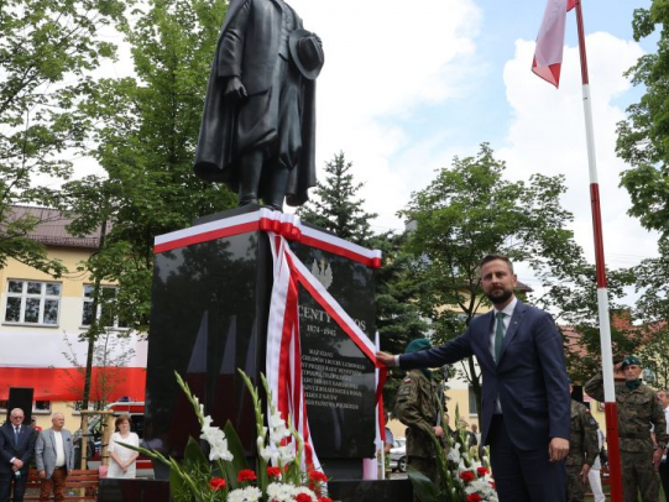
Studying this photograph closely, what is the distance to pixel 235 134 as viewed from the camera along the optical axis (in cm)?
561

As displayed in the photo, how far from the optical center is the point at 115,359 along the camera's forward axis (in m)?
26.3

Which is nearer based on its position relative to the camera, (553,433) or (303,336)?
(553,433)

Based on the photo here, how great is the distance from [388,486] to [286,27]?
3377 millimetres

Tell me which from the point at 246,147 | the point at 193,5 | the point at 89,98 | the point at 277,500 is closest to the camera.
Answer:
the point at 277,500

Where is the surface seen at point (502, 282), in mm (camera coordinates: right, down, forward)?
(950, 178, 4341)

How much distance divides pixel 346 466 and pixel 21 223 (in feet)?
40.8

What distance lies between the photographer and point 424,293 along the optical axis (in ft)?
76.3

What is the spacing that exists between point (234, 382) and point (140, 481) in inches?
31.2

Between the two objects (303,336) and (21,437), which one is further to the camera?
(21,437)

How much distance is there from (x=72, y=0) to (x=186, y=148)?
4.47 meters

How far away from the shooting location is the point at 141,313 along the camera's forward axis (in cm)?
1681

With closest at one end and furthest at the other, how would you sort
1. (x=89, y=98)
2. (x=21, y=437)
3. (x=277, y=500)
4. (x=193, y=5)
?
(x=277, y=500) < (x=21, y=437) < (x=89, y=98) < (x=193, y=5)

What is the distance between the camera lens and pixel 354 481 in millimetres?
4728

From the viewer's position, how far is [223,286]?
194 inches

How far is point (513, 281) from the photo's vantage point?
14.5 ft

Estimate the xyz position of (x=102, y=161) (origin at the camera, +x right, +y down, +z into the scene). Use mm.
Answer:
(-4854, -1874, 16266)

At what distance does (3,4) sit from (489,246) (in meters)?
15.2

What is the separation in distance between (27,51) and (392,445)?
773 inches

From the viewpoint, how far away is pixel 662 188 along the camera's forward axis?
13.5m

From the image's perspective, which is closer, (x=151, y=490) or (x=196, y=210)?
(x=151, y=490)

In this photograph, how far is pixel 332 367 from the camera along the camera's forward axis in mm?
5174

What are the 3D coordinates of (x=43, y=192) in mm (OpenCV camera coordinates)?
(-5763, -1167, 15481)
